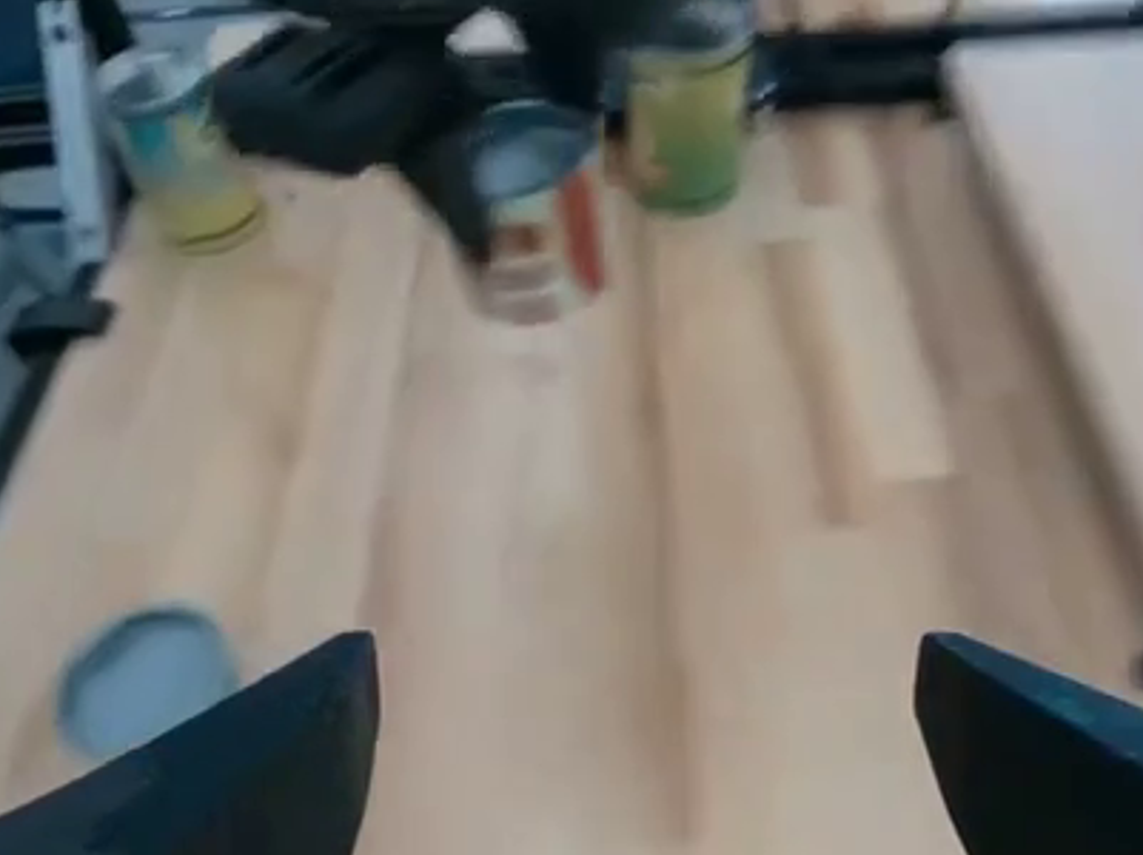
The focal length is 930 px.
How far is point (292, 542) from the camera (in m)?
0.43
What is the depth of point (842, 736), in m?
0.36
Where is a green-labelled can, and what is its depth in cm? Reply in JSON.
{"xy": [685, 86], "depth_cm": 49.2}
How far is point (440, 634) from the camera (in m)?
0.40
